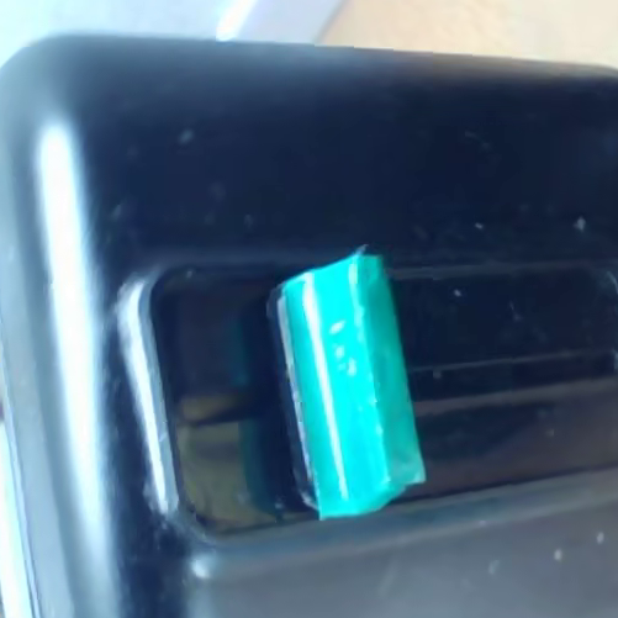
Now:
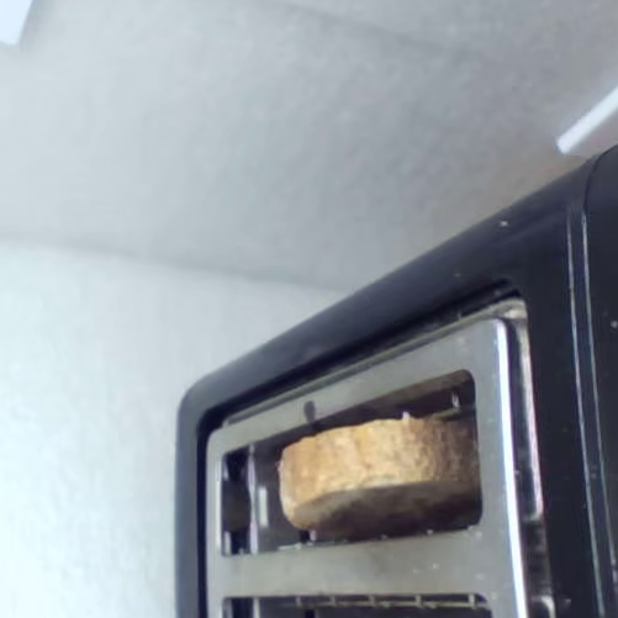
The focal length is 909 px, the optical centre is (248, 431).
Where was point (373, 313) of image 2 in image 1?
out of view
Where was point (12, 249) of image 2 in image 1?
out of view
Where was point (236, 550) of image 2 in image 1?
out of view
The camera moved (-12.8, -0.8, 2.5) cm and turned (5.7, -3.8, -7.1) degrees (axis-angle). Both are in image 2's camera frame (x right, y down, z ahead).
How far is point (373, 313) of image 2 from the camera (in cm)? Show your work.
Same point in image 1: out of view, so can't triangulate
Depth by eye ≈ 31.3 cm
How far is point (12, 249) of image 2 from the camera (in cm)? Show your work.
Same point in image 1: out of view, so can't triangulate
Depth by eye ≈ 53.2 cm
